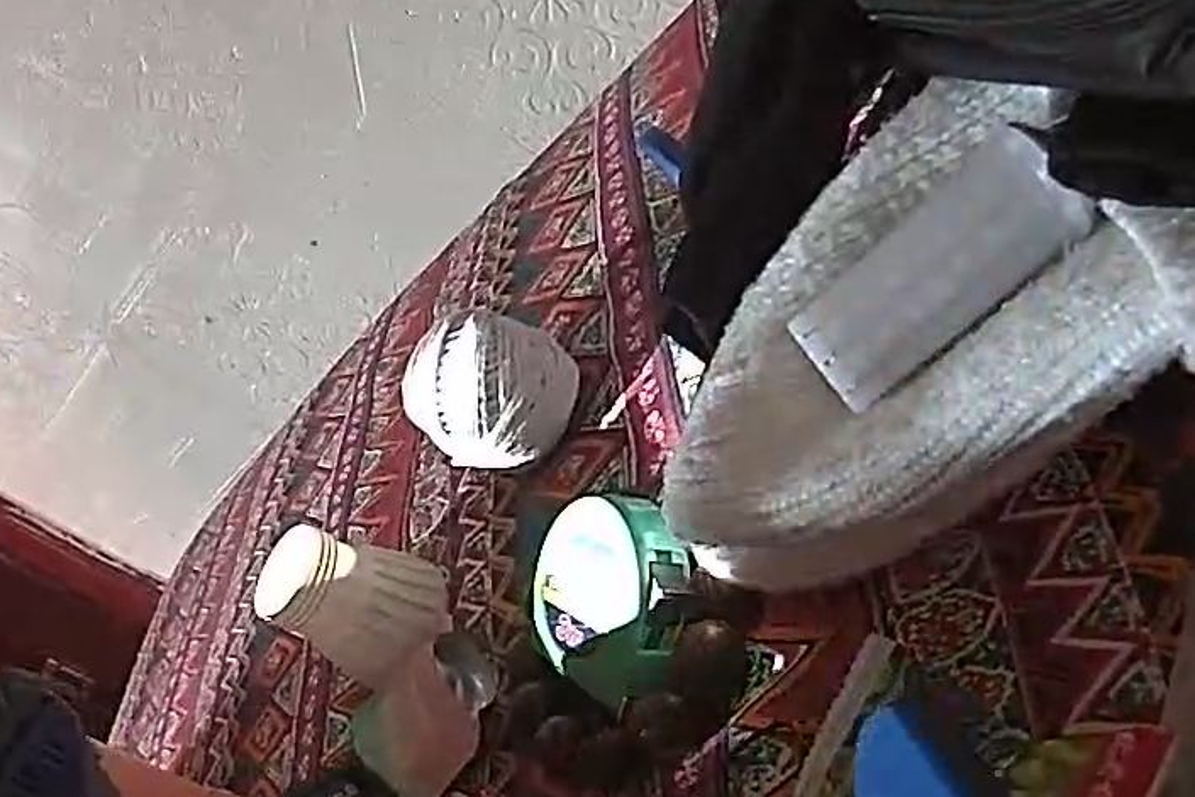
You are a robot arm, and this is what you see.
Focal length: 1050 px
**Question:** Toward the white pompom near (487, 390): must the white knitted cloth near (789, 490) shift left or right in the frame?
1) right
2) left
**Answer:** 2

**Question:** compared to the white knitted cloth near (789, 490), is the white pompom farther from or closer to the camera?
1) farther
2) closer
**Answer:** 1

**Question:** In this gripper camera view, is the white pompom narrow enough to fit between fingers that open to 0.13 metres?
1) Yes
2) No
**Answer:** 1

